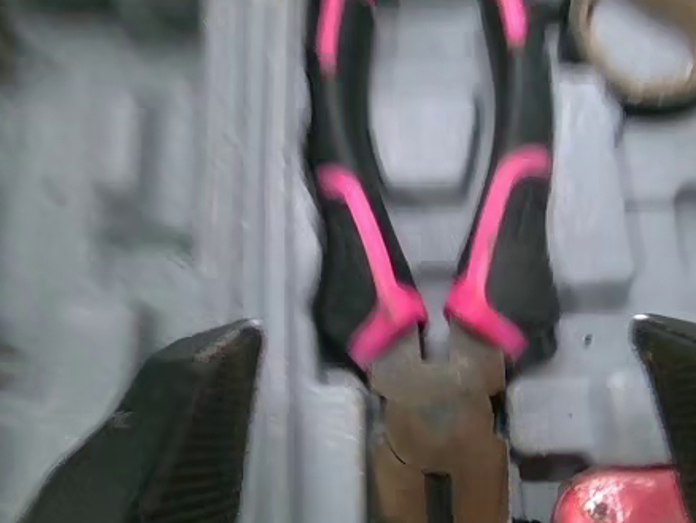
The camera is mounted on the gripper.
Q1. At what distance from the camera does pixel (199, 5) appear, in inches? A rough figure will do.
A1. 7 inches, roughly.

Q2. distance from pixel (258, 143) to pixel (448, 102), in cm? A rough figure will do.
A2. That's roughly 5 centimetres.

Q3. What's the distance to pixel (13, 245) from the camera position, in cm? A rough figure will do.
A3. Somewhere near 15 centimetres.

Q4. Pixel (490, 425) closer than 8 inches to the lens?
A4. yes

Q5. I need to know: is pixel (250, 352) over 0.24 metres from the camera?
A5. no

